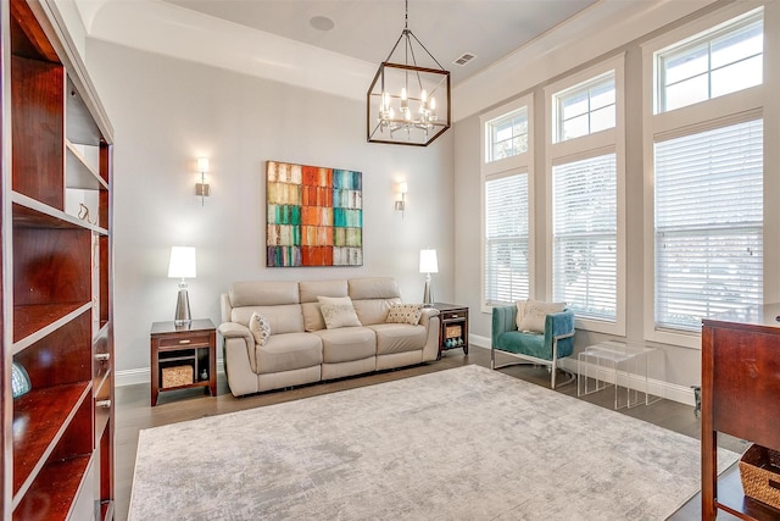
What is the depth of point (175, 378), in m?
3.637
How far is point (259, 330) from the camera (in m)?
3.834
